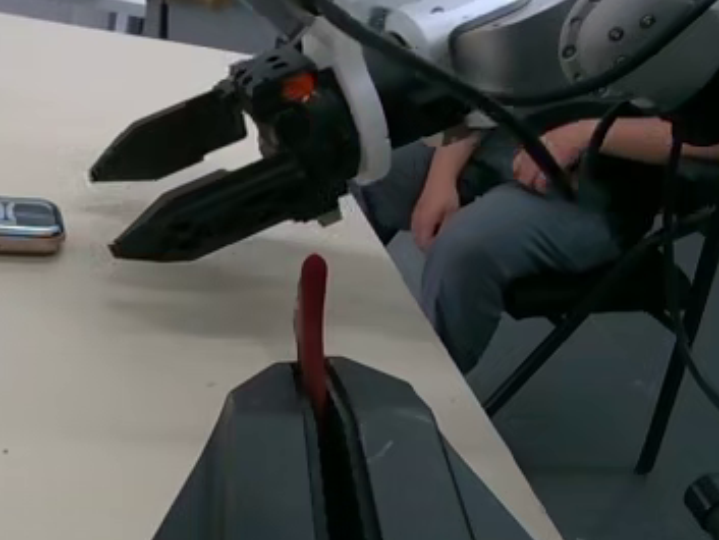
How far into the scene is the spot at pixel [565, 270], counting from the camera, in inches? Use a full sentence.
The camera sees the spot at pixel [565, 270] at a depth of 45.0 in.

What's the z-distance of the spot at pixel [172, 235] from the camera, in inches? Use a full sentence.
The estimated depth of the spot at pixel [172, 235] from the camera is 11.7 in.

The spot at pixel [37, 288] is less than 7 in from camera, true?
no

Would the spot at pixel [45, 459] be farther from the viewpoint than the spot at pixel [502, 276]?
no

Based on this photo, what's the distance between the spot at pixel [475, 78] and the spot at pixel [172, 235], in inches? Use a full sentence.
Going straight from the spot at pixel [475, 78] to the spot at pixel [172, 235] covers 5.4 in.

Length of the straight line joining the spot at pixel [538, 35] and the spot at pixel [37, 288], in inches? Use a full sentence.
The spot at pixel [37, 288] lies at a distance from the spot at pixel [538, 35] of about 8.4 in.

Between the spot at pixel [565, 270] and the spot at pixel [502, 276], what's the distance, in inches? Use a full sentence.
Taking depth into account, the spot at pixel [565, 270] and the spot at pixel [502, 276] are 3.5 in apart.

